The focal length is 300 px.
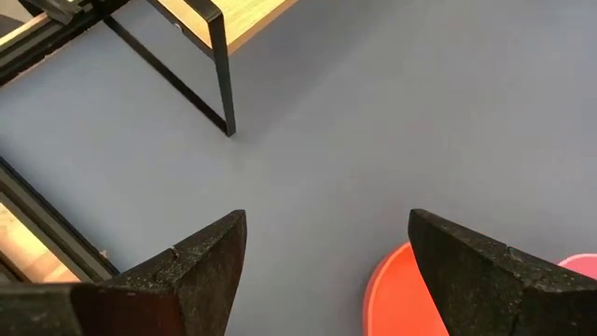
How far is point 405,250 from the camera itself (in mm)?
296

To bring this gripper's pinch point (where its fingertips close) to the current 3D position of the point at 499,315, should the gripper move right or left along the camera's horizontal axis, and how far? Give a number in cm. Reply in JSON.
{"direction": "right", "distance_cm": 3.3}

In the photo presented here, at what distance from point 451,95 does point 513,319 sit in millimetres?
394

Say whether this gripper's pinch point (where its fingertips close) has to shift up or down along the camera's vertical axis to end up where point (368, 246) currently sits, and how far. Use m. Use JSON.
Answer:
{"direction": "down", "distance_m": 0.065}

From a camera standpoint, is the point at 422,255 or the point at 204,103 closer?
the point at 422,255

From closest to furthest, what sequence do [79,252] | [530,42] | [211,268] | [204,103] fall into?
[211,268] → [79,252] → [204,103] → [530,42]

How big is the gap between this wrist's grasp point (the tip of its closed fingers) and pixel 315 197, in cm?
22.7

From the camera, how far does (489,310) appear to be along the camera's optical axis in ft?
0.223

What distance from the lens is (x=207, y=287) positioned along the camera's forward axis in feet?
0.235

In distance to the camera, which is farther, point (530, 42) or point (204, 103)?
point (530, 42)

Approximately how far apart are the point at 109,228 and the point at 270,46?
26.7 centimetres

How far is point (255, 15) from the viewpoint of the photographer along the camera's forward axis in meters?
0.201

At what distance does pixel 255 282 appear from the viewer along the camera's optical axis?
30.5cm

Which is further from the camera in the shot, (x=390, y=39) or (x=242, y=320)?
(x=390, y=39)

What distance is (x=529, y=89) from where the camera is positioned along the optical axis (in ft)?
1.390

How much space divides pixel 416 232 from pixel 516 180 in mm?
370

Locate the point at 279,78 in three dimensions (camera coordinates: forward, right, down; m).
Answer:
(0.361, -0.026, -0.110)

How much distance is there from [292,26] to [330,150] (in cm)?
16.8

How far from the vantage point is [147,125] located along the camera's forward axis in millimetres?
320

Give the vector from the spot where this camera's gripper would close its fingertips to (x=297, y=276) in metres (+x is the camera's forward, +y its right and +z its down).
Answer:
(0.204, -0.015, 0.091)

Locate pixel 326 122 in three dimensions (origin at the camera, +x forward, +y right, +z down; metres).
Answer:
(0.359, 0.029, -0.057)

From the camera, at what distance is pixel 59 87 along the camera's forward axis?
311 mm

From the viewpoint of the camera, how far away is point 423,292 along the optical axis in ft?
1.039

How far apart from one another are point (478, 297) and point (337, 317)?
269mm

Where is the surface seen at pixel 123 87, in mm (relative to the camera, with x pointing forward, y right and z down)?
(324, -192, -90)

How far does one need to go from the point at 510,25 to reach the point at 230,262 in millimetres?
551

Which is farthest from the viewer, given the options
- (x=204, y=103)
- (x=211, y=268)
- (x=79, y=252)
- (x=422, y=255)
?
(x=204, y=103)
